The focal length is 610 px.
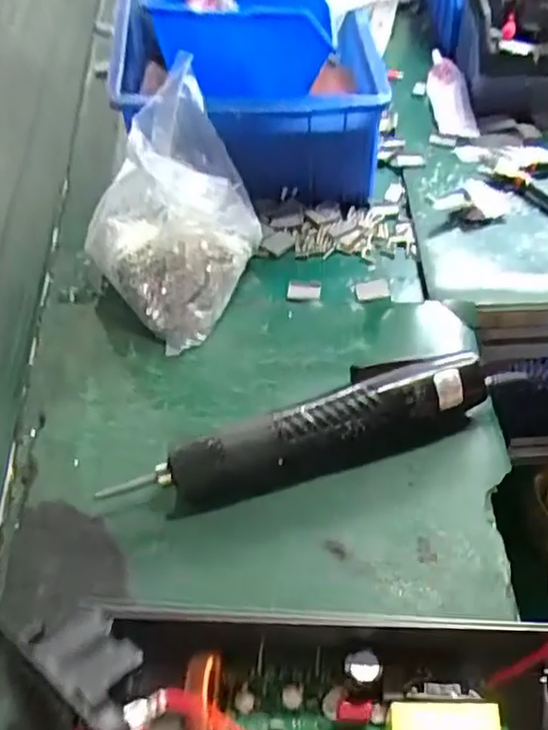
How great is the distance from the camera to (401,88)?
2.187 feet

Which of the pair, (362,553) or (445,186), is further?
(445,186)

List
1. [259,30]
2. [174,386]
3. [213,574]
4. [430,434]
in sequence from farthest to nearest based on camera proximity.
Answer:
1. [259,30]
2. [174,386]
3. [430,434]
4. [213,574]

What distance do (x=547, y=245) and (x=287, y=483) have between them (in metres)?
0.305

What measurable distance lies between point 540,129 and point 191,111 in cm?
33.6

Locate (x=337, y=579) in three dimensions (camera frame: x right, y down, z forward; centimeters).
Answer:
(3.6, 12.1, 32.2)

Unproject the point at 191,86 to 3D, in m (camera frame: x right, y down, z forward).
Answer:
(-0.047, -0.173, 0.485)

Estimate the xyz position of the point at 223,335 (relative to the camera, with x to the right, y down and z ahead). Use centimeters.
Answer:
(-3.1, -1.2, 45.8)

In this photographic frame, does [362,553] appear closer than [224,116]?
Yes

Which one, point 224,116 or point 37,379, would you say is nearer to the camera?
point 37,379

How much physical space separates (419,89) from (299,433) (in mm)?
446

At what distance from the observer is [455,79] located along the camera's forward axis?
0.651m

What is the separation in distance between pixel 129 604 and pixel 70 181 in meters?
0.415

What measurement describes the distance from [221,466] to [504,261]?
11.62 inches

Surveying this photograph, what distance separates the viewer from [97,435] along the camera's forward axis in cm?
39.7

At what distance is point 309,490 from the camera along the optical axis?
1.180 ft

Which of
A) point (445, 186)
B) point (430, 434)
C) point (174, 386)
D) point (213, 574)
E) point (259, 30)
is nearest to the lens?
point (213, 574)

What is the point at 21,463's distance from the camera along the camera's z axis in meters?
0.387

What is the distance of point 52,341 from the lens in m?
0.458

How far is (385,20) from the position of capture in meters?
0.724

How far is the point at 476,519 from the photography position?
13.57 inches

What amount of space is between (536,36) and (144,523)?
521mm

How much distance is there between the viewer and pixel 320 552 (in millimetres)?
334
